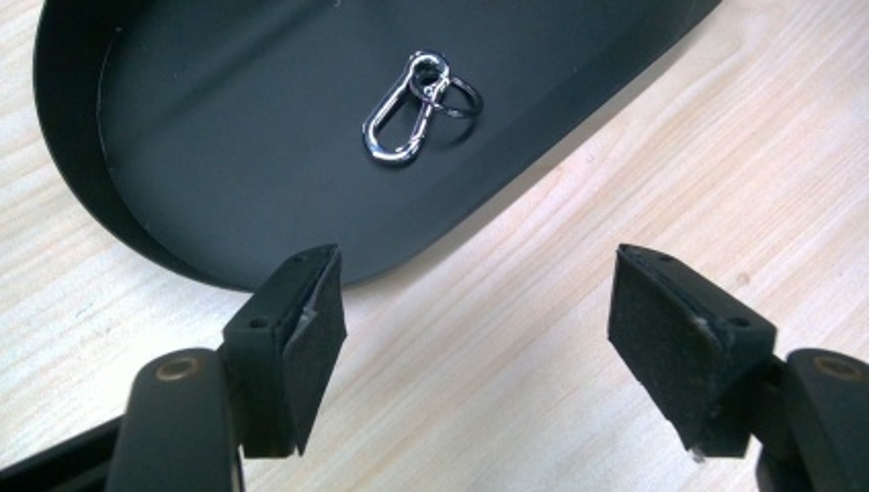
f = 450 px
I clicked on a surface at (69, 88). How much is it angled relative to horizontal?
around 89°
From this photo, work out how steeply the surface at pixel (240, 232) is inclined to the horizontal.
around 1°
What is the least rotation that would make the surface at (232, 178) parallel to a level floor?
around 0°
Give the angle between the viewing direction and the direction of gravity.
around 11°
